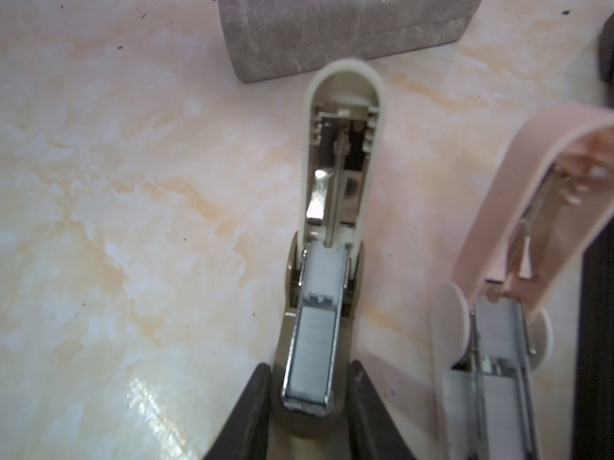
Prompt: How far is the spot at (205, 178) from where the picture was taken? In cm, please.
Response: 14.0 centimeters

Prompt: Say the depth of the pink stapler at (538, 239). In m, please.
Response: 0.077 meters

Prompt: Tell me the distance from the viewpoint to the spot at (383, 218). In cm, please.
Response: 12.6 centimeters

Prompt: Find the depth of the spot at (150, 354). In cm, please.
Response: 10.5 centimeters

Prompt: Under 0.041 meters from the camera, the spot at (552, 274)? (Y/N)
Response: N

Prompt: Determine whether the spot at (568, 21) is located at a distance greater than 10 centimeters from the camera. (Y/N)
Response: Y

